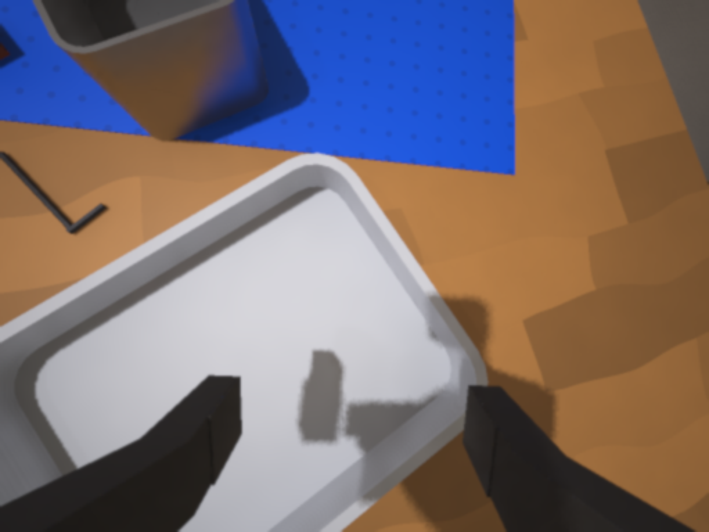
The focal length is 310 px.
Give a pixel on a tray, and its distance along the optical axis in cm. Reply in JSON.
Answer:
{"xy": [266, 317], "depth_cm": 17.8}

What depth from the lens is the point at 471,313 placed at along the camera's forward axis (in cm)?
19.5

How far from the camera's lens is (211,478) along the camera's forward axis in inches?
3.21

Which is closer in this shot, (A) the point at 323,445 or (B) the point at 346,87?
(A) the point at 323,445

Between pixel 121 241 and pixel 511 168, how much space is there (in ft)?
0.822

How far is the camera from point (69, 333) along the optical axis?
166mm

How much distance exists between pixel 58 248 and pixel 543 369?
29.9 cm

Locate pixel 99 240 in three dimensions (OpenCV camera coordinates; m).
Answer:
(-0.147, -0.015, 0.176)

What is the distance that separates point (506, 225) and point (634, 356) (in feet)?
0.401

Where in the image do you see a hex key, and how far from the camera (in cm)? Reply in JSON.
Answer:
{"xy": [47, 201], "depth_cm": 17.3}

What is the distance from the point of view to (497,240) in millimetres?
203

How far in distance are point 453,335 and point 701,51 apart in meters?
2.133

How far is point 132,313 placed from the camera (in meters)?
0.171

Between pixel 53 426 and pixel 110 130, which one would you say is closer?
pixel 53 426

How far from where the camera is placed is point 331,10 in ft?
0.684

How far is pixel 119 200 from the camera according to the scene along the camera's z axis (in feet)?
0.591

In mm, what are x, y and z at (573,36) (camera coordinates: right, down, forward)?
(164, -171, 229)

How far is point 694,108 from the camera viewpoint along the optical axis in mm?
1307
